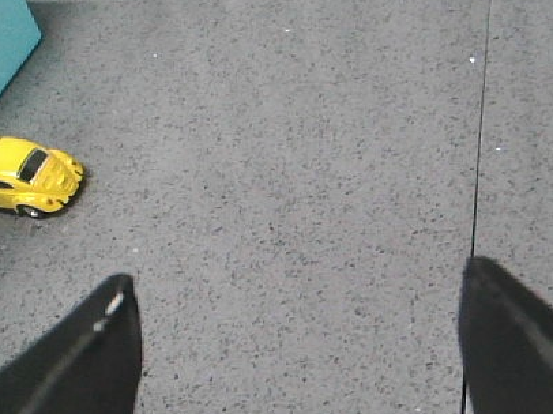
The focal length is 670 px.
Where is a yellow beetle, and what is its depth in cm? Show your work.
Location: (29, 179)
Opposite edges: (5, 208), (14, 138)
Apparent size = √((14 - 5)² + (208 - 138)²) = 71 px
Physical size ≈ 4.8 cm
Distance from the camera = focal length · physical size / apparent size = 670 · 4.8 / 71 = 45.3 cm
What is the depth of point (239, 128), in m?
0.473
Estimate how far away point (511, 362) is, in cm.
9.1
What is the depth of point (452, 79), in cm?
46.2
